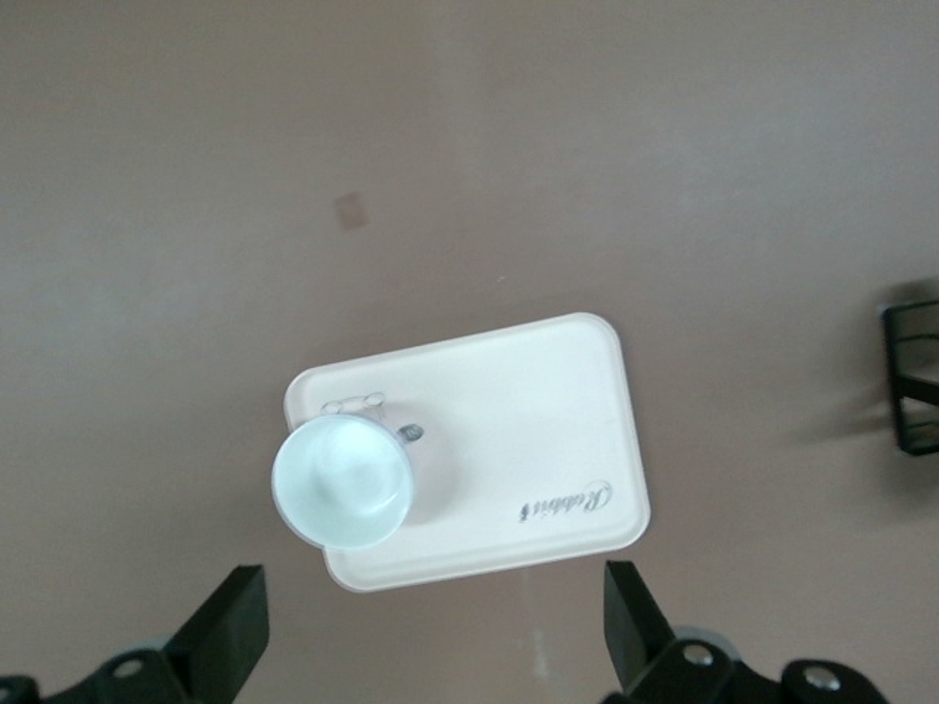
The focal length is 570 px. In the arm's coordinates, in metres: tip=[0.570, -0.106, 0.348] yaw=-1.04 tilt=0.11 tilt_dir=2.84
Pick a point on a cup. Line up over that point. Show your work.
Cup: at (344, 477)
Where the gripper would land: (495, 363)
Offset right in the image: about -0.139 m
Offset up in the image: about -0.101 m
Image right, in the arm's axes = (cos(yaw), sin(yaw)) = (cos(-1.04), sin(-1.04)) = (0.506, -0.862)
Image up, in the arm's axes = (-sin(yaw), cos(yaw)) = (0.862, 0.506)
Move = offset right * image right + offset up * image up = -0.139 * (0.506, -0.862) + (-0.101) * (0.862, 0.506) = (-0.157, 0.069) m
New position = tip + move = (0.570, -0.106) + (-0.157, 0.069) = (0.413, -0.037) m
Length of the move = sqrt((-0.157)^2 + 0.069^2) = 0.171 m
Lined up to begin with (within 0.02 m)? 0.171 >= 0.02, so no
